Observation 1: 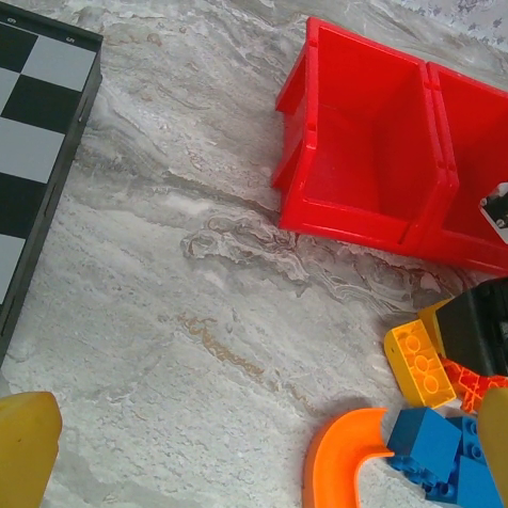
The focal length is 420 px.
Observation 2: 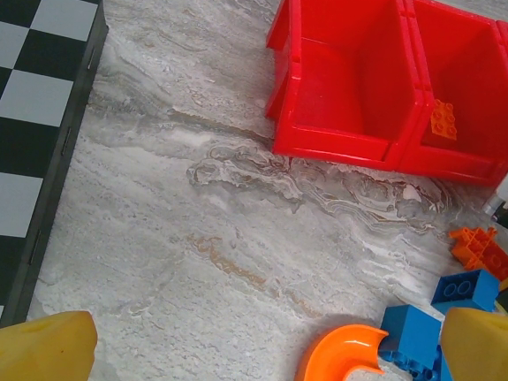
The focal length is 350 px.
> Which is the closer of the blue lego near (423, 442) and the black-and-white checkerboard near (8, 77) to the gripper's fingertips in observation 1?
the blue lego
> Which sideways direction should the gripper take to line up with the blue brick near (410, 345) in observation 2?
right
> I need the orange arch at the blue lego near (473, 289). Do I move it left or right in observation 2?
right
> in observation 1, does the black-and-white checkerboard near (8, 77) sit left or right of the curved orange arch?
left
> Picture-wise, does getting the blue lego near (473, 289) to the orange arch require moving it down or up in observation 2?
down
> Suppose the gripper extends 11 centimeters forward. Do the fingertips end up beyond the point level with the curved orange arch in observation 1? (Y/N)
N
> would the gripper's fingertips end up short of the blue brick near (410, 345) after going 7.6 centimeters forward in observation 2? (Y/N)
Y
